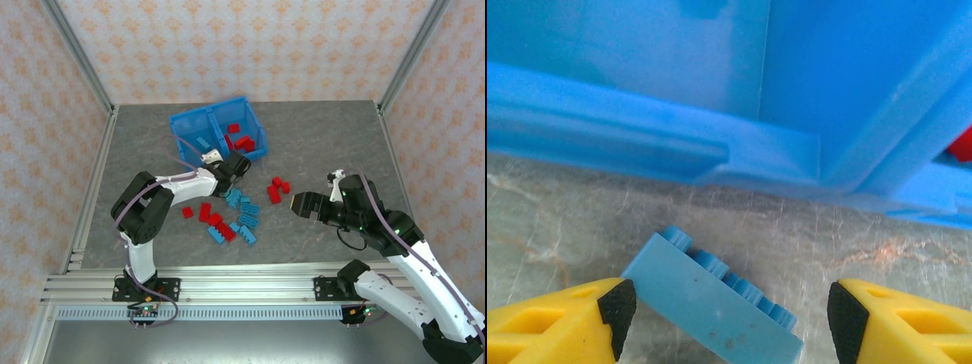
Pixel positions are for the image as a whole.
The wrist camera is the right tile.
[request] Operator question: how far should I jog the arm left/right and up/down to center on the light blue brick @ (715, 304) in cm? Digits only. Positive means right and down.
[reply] [-0.5, +0.9]
